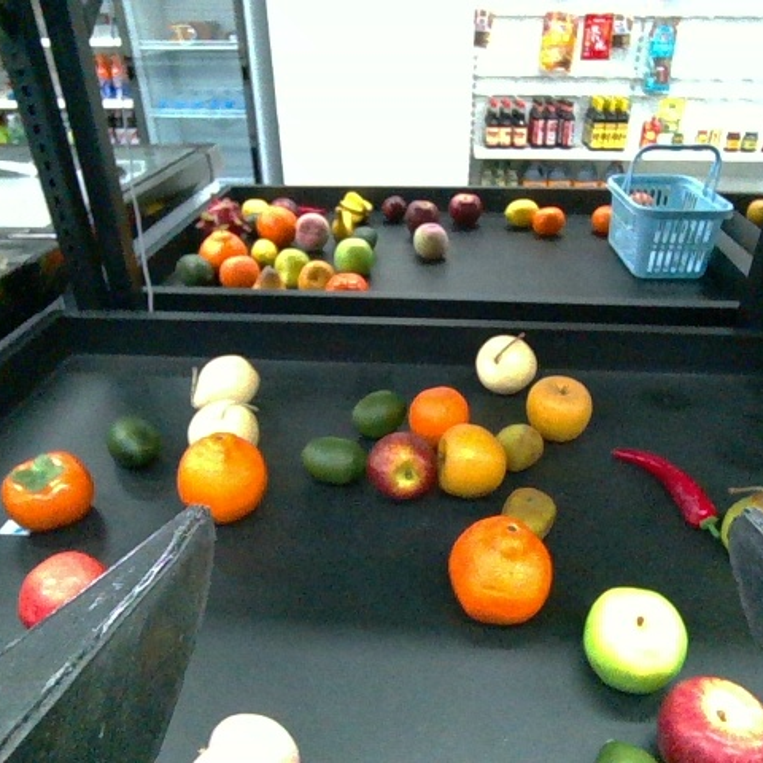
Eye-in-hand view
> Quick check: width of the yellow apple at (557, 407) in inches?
3.4
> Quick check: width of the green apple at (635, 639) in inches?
3.4
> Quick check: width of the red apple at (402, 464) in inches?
3.0
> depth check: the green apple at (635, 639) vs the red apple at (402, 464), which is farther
red apple
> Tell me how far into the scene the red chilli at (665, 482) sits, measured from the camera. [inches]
30.5
